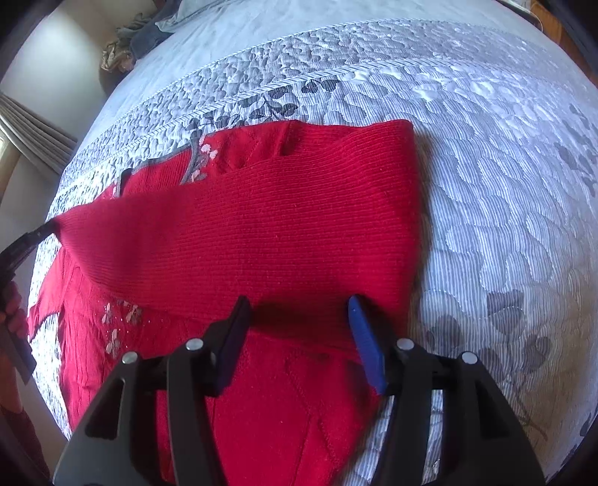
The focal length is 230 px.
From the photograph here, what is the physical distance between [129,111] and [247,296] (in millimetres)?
562

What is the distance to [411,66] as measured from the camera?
152 millimetres

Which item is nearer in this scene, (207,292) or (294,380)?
(294,380)

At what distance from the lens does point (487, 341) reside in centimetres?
7.9

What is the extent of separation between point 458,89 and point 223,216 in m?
0.225

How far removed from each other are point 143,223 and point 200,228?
0.071 metres

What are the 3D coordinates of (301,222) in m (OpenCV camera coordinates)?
(0.001, -0.013, 0.131)

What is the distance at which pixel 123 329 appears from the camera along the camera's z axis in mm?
158

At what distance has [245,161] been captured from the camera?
0.572 ft

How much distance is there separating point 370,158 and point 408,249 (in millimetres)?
55

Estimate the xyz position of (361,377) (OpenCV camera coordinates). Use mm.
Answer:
(31, 66, 99)

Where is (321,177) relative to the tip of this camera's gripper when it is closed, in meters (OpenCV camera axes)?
(0.012, -0.078, 0.007)

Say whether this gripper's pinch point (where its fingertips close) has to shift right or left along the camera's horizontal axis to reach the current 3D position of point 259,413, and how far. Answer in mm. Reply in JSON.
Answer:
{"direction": "left", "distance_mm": 24}

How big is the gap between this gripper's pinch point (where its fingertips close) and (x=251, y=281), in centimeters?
3.3

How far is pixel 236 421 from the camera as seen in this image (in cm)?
10.5

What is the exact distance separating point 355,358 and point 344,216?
7.5 centimetres

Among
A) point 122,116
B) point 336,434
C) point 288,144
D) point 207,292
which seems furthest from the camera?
point 122,116

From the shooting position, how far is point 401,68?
0.514 feet

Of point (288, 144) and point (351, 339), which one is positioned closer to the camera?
point (351, 339)

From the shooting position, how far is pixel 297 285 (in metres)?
0.122

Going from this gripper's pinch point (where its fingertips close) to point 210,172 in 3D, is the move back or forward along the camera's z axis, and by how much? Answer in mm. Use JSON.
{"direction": "forward", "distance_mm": 55}

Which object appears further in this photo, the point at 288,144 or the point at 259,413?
the point at 288,144

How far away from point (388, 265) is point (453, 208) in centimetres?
5.4

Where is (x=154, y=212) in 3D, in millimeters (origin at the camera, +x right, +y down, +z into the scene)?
(-130, -29, 174)

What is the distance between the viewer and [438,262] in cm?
10.5

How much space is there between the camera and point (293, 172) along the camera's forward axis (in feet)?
0.473

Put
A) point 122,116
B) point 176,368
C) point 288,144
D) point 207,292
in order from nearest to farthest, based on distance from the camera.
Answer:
point 176,368 < point 207,292 < point 288,144 < point 122,116
